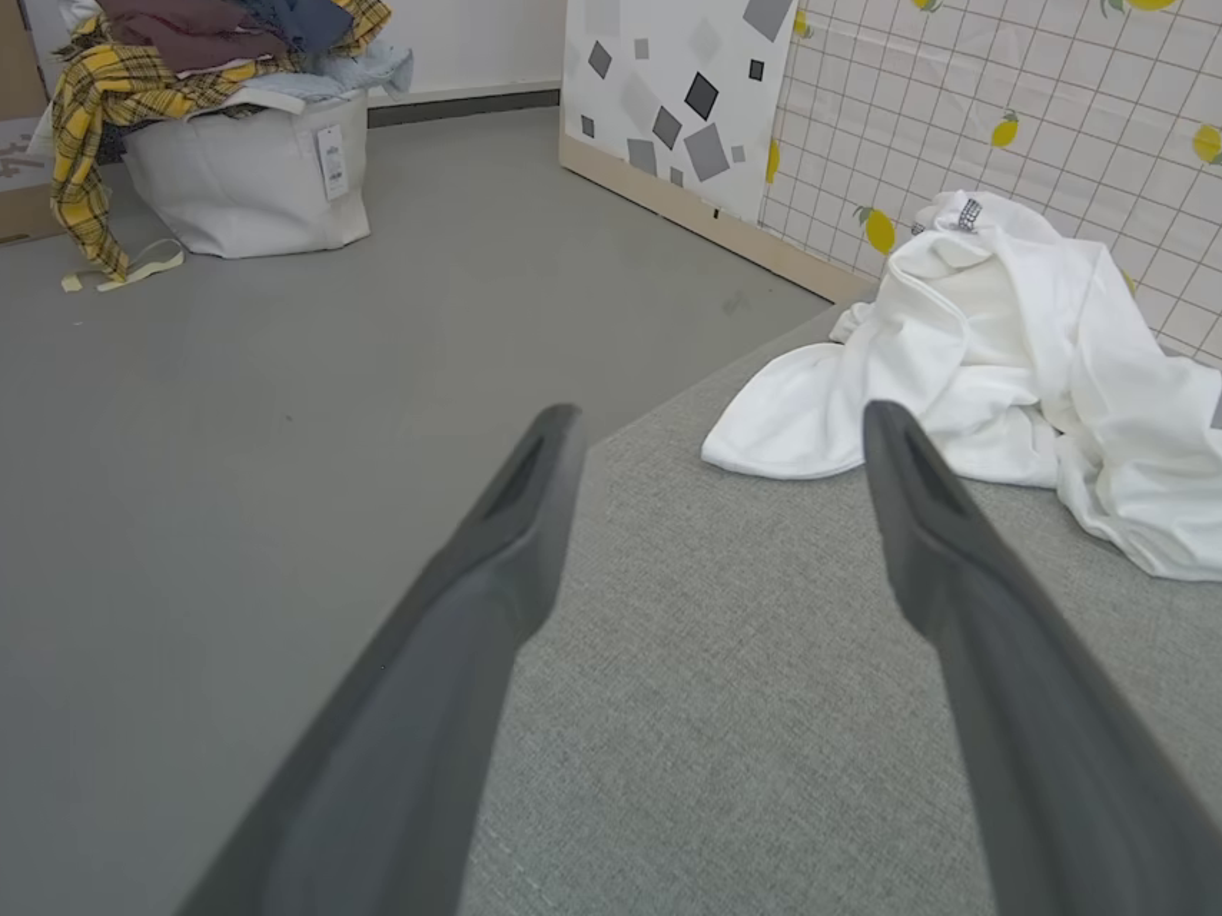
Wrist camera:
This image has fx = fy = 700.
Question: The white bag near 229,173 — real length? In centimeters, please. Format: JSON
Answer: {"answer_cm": 33.7}

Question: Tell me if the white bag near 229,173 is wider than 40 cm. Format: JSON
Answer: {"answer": false}

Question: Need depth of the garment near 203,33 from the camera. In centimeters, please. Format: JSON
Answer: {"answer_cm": 91.0}

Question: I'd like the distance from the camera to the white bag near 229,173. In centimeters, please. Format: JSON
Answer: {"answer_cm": 102.8}

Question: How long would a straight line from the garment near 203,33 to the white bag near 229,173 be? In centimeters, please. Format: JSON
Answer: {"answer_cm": 20.0}

